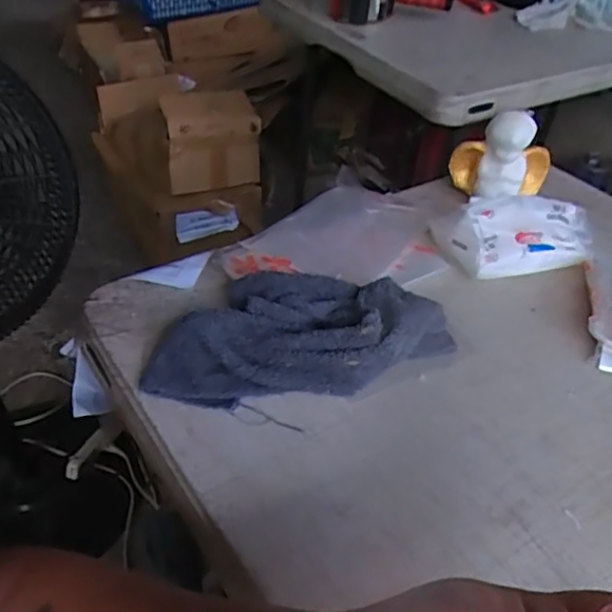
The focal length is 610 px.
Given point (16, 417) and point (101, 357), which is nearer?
point (101, 357)

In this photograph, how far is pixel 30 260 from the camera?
2.576 ft

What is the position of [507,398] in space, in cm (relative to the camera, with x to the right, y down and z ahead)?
(14.9, 6.8, 44.8)

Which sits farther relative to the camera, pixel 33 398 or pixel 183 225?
pixel 183 225

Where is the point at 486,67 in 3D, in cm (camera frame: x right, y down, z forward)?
(35.5, -46.9, 118.9)

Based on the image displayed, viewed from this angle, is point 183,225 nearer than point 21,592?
No

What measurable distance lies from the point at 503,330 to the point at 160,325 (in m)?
0.282

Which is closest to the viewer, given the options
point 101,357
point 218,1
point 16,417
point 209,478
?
point 209,478

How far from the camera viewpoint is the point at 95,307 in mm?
493

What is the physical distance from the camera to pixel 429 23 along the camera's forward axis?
1.150 m

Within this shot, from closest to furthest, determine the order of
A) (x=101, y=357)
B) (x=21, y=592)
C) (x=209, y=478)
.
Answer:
1. (x=21, y=592)
2. (x=209, y=478)
3. (x=101, y=357)

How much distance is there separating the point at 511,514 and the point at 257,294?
0.786 ft

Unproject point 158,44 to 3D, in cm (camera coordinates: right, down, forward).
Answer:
(-48.9, -86.7, 201.0)

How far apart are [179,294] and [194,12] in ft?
5.699

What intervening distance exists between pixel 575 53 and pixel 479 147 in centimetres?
70.7

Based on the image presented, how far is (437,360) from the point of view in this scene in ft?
1.538

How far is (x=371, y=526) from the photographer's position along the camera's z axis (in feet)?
1.166

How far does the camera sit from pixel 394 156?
4.435ft

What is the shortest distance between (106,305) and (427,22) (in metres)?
0.935

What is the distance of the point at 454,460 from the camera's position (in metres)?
0.400

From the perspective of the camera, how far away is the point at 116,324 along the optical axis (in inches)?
18.84

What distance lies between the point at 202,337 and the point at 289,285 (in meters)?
0.089

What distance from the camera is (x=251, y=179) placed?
167.4cm
